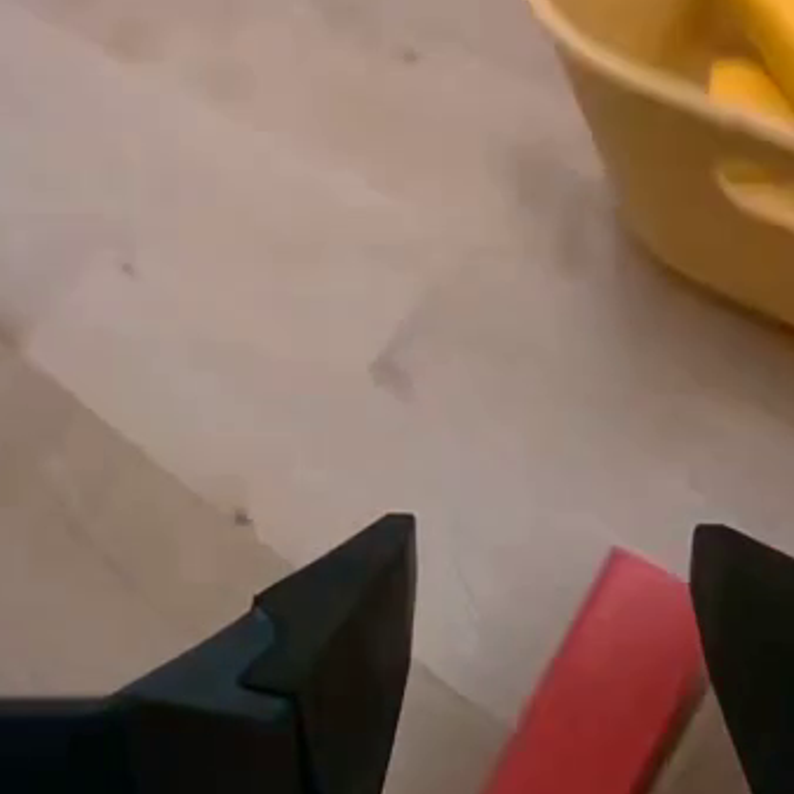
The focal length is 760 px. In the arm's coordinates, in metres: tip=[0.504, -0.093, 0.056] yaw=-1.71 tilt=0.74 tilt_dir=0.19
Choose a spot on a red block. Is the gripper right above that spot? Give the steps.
Red block: pixel (602, 682)
Where the gripper would land: (599, 574)
Gap right in the picture ≈ -0.001 m
Gap up in the picture ≈ -0.020 m
Picture right, in the arm's axes = (cos(yaw), sin(yaw)) = (cos(-1.71), sin(-1.71)) = (-0.139, -0.990)
Picture up, in the arm's axes = (-sin(yaw), cos(yaw)) = (0.990, -0.139)
Move = gap right × picture right + gap up × picture up = -0.001 × (-0.139, -0.990) + (-0.020) × (0.990, -0.139) = (-0.020, 0.004) m
Goal = tip + move = (0.504, -0.093) + (-0.020, 0.004) = (0.484, -0.089) m
Distance to move = √((-0.020)² + 0.004²) = 0.02040 m
Lined up (within 0.02 m)? 0.02040 ≥ 0.02, so no
